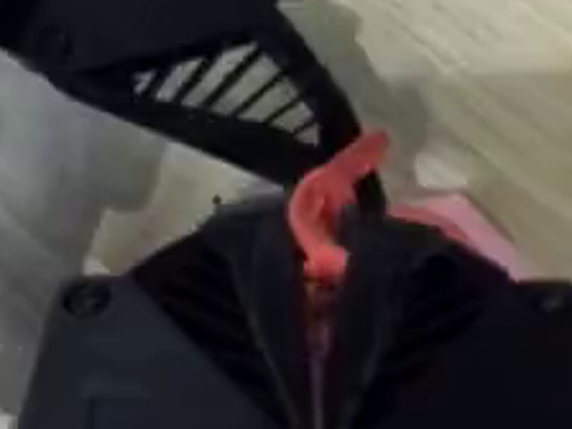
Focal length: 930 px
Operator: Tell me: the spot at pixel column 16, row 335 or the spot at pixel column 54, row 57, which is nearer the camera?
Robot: The spot at pixel column 54, row 57.
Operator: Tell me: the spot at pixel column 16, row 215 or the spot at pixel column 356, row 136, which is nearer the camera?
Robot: The spot at pixel column 356, row 136.
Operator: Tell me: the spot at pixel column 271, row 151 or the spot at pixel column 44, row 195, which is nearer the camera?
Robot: The spot at pixel column 271, row 151.
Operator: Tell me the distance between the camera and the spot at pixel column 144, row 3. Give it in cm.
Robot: Approximately 20.2 cm.
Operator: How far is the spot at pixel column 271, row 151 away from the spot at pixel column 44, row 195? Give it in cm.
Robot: Approximately 11.7 cm.
